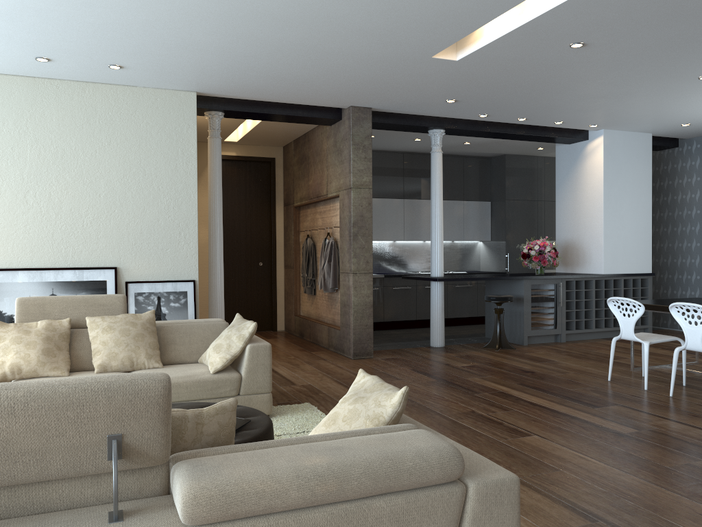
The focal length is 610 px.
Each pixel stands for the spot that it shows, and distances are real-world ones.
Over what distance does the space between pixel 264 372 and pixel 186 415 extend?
9.11 ft

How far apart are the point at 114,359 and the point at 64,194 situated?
7.63ft

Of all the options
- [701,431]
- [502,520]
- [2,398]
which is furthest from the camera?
[701,431]

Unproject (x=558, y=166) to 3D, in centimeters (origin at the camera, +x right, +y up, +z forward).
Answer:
(324, 151, 949)

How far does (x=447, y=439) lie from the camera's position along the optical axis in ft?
7.18

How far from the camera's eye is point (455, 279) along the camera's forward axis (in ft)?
25.4

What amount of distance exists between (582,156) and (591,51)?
396 cm

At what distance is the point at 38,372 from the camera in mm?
4286

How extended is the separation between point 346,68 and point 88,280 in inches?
130

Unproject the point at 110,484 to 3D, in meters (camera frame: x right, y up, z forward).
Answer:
(-0.65, -0.60, 1.65)

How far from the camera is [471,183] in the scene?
35.9ft

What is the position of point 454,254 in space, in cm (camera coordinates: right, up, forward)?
(192, 16, 1127)

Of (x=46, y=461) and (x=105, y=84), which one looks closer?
(x=46, y=461)

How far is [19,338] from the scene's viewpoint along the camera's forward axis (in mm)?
4347

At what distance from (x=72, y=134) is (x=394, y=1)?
3.62 m

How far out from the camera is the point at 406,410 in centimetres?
486

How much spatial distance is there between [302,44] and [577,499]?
12.8 ft

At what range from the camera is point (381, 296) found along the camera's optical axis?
32.3 ft

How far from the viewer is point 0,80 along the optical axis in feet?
19.0

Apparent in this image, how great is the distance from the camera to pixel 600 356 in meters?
7.31

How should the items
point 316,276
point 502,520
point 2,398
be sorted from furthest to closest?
point 316,276
point 502,520
point 2,398

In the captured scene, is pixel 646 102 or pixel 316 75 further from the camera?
pixel 646 102

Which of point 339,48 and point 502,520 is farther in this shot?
point 339,48
